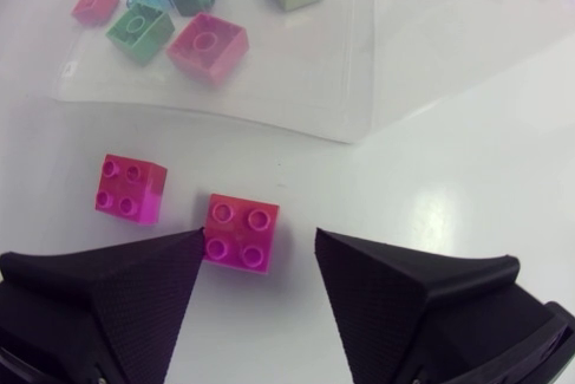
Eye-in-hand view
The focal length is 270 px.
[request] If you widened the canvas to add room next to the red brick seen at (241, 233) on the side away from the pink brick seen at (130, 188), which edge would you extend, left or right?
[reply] Right
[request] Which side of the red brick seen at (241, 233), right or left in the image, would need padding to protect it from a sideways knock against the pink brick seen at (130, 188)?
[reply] Left
